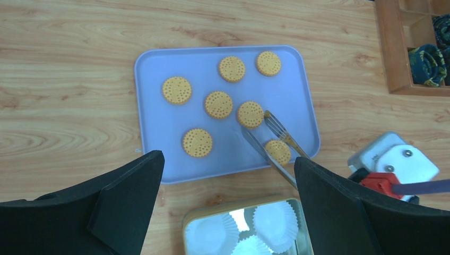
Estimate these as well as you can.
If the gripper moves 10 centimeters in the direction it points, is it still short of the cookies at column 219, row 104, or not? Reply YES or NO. YES
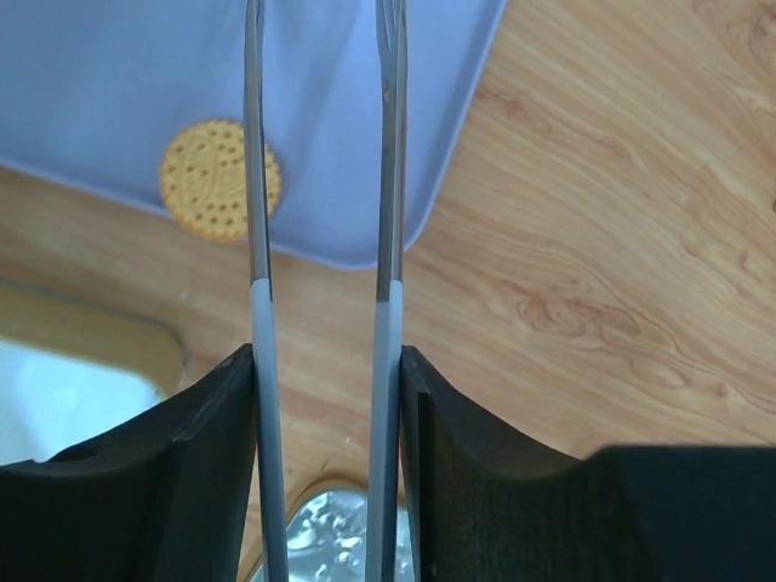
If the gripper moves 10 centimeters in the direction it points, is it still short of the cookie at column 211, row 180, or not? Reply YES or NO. NO
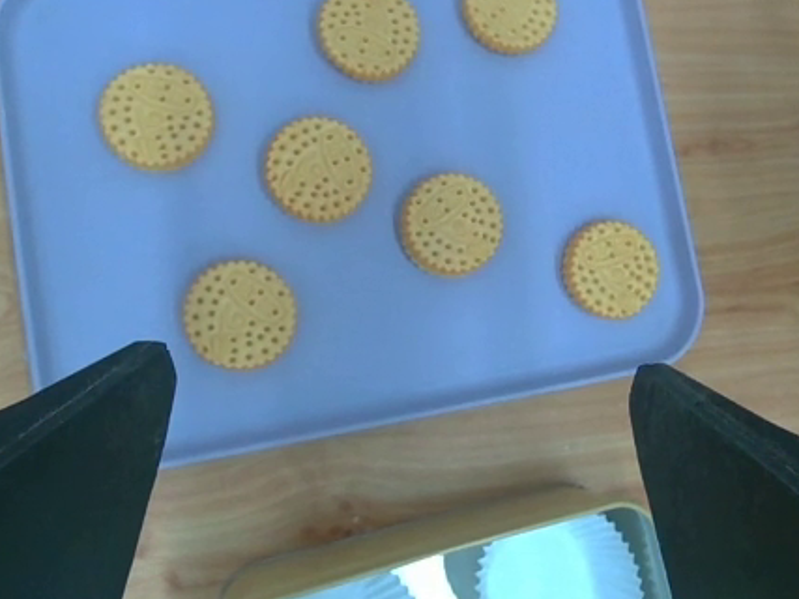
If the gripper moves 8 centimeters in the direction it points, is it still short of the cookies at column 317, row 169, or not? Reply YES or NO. YES
